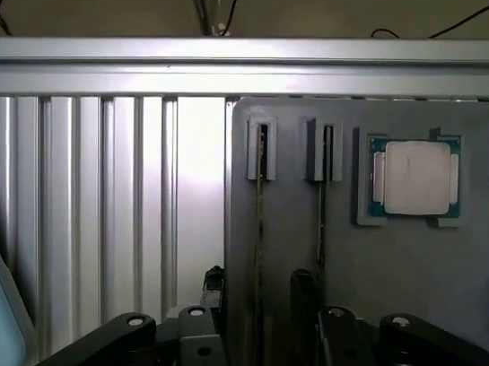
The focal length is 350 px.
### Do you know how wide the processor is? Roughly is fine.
5 cm

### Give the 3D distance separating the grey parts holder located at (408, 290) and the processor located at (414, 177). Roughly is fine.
7 cm

